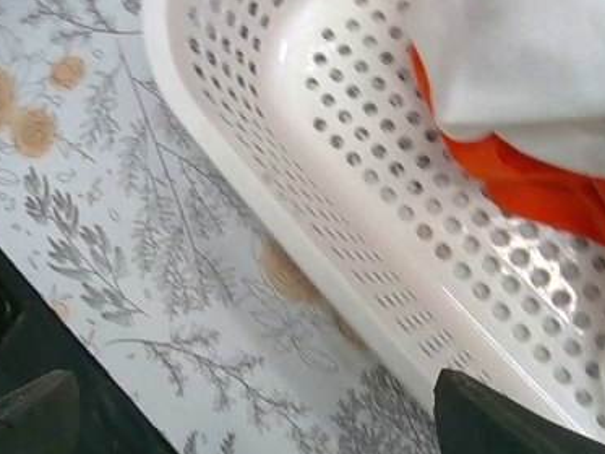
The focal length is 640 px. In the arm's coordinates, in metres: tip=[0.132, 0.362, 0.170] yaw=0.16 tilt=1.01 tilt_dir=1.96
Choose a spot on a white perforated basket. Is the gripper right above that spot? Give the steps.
White perforated basket: at (278, 42)
Where the gripper would land: (370, 377)
Offset right in the picture ≈ -0.039 m
Offset up in the picture ≈ 0.158 m
Picture right, in the arm's axes = (cos(yaw), sin(yaw)) = (cos(0.16), sin(0.16)) = (0.987, 0.159)
Picture up, in the arm's axes = (-sin(yaw), cos(yaw)) = (-0.159, 0.987)
Move = offset right · picture right + offset up · picture up = -0.039 · (0.987, 0.159) + 0.158 · (-0.159, 0.987) = (-0.064, 0.150) m
New position = tip + move = (0.132, 0.362) + (-0.064, 0.150) = (0.068, 0.512) m
Length of the move = √((-0.064)² + 0.150²) = 0.163 m
Lined up (within 0.02 m)? 0.163 ≥ 0.02, so no
